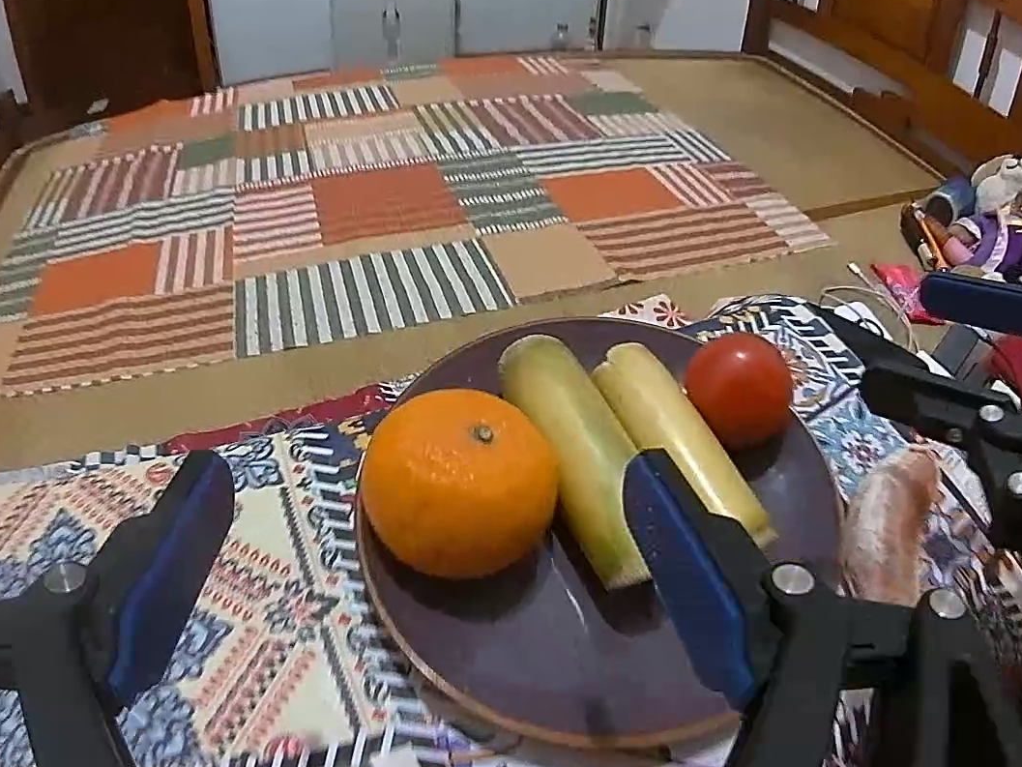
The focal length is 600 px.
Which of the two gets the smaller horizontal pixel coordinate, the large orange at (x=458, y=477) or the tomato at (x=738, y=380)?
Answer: the large orange
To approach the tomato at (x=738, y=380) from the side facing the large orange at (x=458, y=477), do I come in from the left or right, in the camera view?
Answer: left
